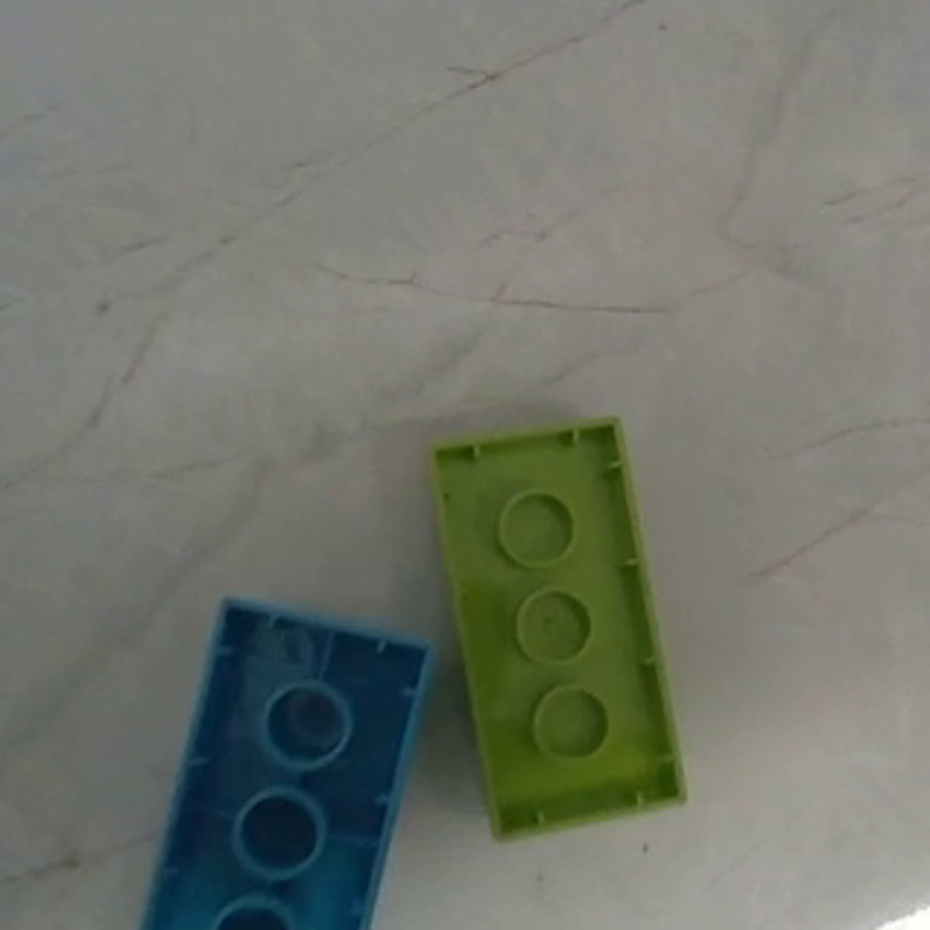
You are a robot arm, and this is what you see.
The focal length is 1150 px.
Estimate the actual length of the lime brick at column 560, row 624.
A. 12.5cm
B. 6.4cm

B. 6.4cm

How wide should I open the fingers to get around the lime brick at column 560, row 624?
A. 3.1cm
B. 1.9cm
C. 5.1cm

A. 3.1cm

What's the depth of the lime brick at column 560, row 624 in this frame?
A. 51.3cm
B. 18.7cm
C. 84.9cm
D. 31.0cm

B. 18.7cm

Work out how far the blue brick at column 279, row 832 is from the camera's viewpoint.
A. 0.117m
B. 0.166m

B. 0.166m

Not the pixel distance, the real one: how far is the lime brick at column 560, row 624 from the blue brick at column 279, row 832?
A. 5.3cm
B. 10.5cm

A. 5.3cm

